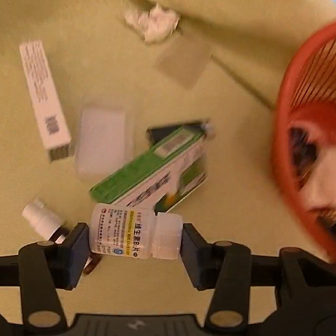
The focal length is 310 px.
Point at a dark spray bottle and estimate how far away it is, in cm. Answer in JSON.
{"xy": [44, 221], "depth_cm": 28.5}
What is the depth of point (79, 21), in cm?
37.2
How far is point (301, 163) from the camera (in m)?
0.323
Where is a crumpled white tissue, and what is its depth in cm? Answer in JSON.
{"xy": [154, 21], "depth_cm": 38.4}
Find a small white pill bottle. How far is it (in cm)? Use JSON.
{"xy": [136, 237], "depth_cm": 13.6}
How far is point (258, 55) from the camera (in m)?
0.377
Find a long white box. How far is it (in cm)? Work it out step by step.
Pixel: (44, 98)
Opposite edges: (31, 104), (58, 95)
Size in pixels = √((58 − 31)² + (104 − 95)²) = 28 px
Real size ≈ 2.8 cm
Distance from the camera = focal length × real size ÷ size in pixels = 310 × 2.8 ÷ 28 = 31.0 cm
